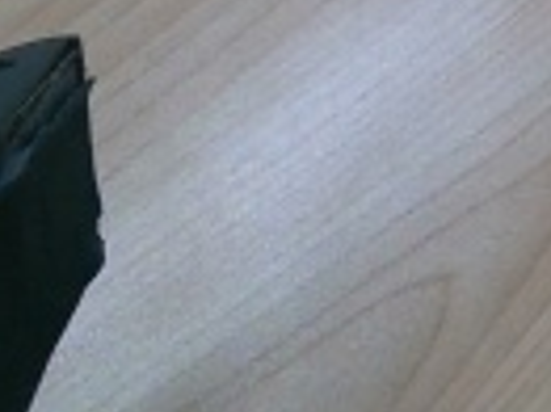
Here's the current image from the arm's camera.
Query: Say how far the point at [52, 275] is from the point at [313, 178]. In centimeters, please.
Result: 8.2 cm
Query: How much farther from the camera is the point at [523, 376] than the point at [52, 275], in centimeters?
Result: 6.3 cm
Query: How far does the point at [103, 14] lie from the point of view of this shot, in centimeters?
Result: 18.3 cm
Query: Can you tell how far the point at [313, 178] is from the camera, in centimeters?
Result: 17.1 cm
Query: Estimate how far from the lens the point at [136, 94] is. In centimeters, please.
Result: 17.6 cm
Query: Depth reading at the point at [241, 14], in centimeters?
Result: 18.5 cm
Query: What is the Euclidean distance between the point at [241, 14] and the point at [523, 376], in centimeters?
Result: 8.9 cm
